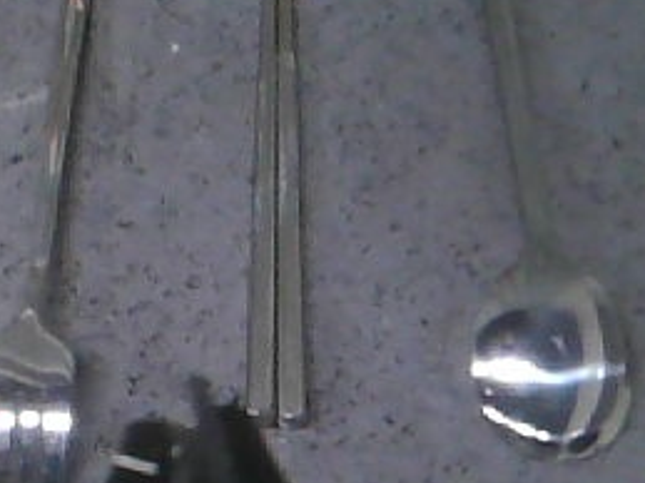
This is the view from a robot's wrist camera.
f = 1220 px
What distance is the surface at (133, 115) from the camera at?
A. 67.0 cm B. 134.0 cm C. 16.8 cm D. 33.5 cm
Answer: D
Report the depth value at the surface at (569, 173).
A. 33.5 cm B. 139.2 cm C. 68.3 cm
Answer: A
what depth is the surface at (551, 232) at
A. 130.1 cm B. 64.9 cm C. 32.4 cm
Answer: C
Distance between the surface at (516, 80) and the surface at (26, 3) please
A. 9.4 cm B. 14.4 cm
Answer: B
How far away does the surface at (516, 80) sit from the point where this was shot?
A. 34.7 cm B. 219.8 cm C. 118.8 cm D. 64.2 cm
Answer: A
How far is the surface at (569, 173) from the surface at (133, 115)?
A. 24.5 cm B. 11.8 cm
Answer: B
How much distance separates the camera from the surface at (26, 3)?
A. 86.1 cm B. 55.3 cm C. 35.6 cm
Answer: C
